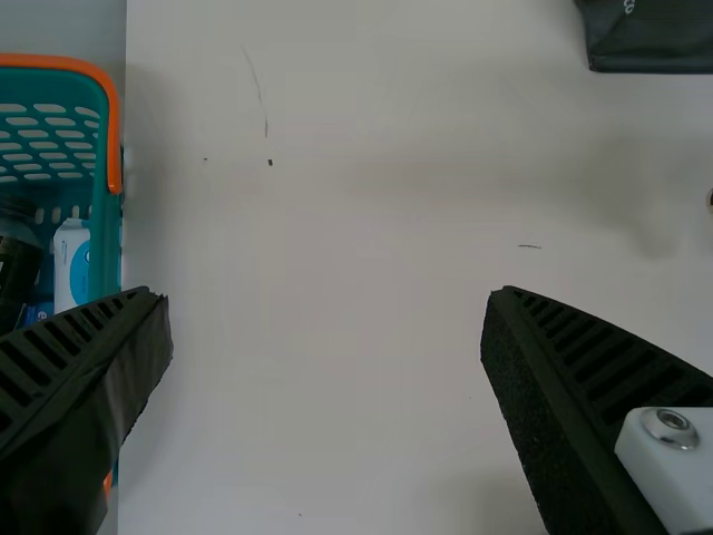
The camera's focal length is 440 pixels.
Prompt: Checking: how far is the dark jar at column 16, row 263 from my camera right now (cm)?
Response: 42.9 cm

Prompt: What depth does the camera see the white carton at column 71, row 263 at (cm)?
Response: 44.0 cm

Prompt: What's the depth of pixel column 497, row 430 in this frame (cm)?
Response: 37.0 cm

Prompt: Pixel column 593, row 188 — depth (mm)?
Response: 443 mm

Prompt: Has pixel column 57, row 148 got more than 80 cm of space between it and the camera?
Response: No

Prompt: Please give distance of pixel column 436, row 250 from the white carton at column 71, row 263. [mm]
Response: 367 mm

